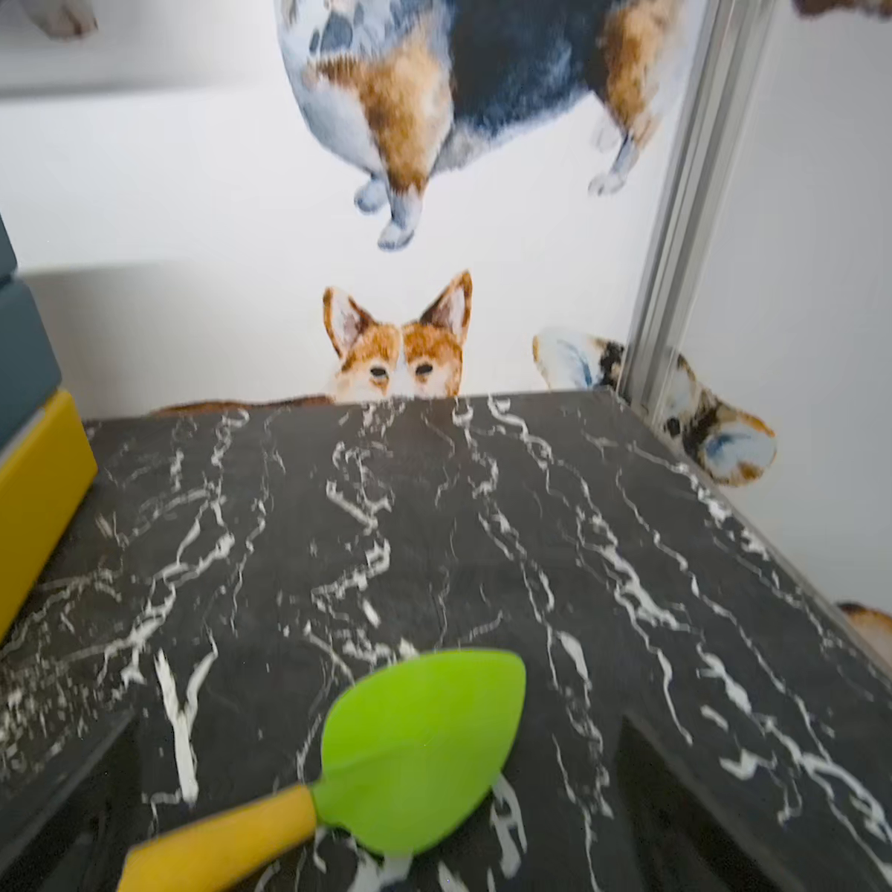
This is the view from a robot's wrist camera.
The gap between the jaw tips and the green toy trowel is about 150 mm.
